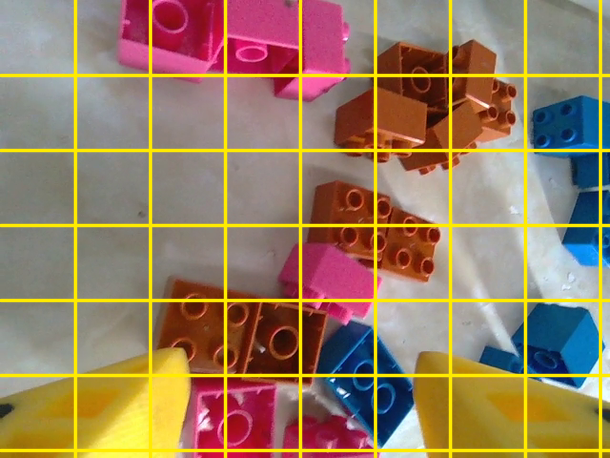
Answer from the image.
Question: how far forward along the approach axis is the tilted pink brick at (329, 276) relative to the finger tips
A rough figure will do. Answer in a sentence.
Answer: In the gripper's forward direction, the gap from the tips to the tilted pink brick at (329, 276) measures 6 cm.

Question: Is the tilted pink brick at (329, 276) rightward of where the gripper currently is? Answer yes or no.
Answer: yes

